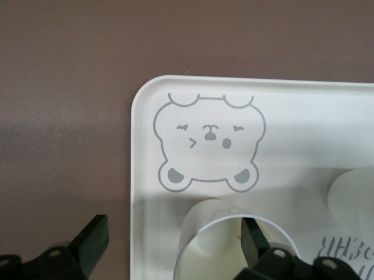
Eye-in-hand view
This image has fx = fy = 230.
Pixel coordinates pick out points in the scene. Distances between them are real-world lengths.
From point [37, 252] to point [310, 85] it is 294 millimetres.
The tray near [304, 117] appears at a camera distance of 212 millimetres.
Relative to the camera, point [179, 240] sits at a depth of 191 millimetres.
The photo places point [310, 85] at a depth of 207 millimetres.
Judging by eye, point [201, 58] is 207 millimetres from the camera.
The segment joining the tray near [304, 117] and point [299, 41] has a length of 71 millimetres.
